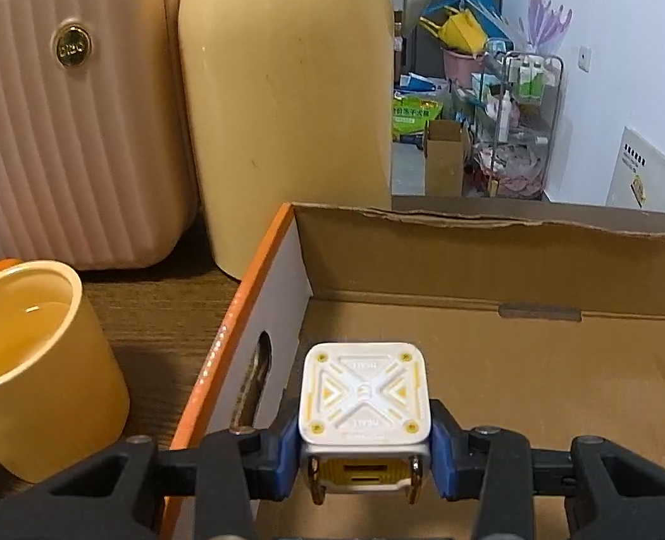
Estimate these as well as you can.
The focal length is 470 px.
(1) So how far away from us is pixel <444, 143> in this picture? Answer in a sentence.
Solution: Seen from the camera, pixel <444, 143> lies at a depth of 189.1 cm.
(2) Could you check which is nearer to the camera, pixel <638, 132> or pixel <369, 81>? Answer in a sentence.
Solution: Comparing how far pixel <638, 132> and pixel <369, 81> are from the camera, the nearer is pixel <369, 81>.
(3) pixel <86, 407> vs pixel <363, 238>, which is further away
Answer in a sentence.
Solution: Of pixel <86, 407> and pixel <363, 238>, the camera is farther from pixel <363, 238>.
(4) What distance is pixel <108, 381> from the camera at? Tell me briefly.
Solution: Pixel <108, 381> lies at roughly 21.7 cm from the camera.
(5) how far away is pixel <661, 13> from the camera in this shot
Answer in a sentence.
Solution: The distance from the camera to pixel <661, 13> comes out to 89.9 cm.
(6) Work out how far pixel <363, 238> is from pixel <86, 407>. Tell me briefly.
Solution: Pixel <363, 238> and pixel <86, 407> are 17.8 cm apart.
(7) I'm wondering how far pixel <108, 381> is from pixel <444, 143>. Tell me briefly.
Solution: Straight-line distance, pixel <444, 143> to pixel <108, 381>: 186.4 cm.
